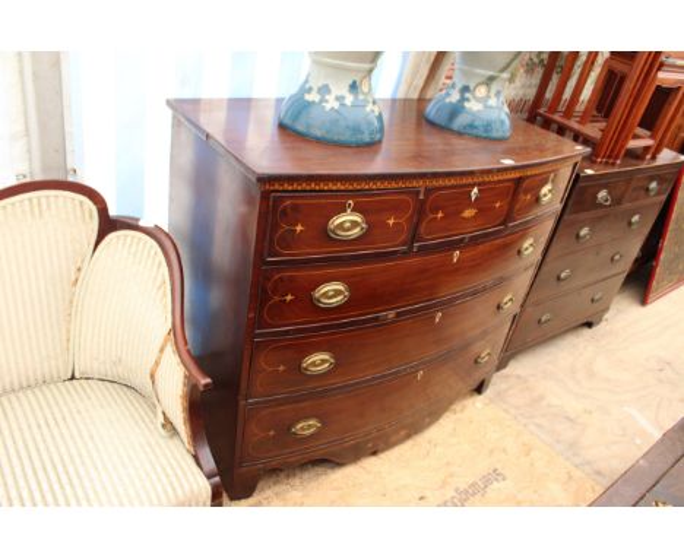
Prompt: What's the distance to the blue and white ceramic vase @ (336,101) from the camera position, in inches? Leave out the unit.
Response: 75.1

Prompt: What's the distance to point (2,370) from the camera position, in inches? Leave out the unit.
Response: 72.8

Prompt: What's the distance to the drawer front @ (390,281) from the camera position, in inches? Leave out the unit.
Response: 79.3

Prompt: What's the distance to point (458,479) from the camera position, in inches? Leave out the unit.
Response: 99.4

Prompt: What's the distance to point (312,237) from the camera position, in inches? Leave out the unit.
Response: 71.4

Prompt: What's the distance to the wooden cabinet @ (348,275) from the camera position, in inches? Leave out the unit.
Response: 75.8

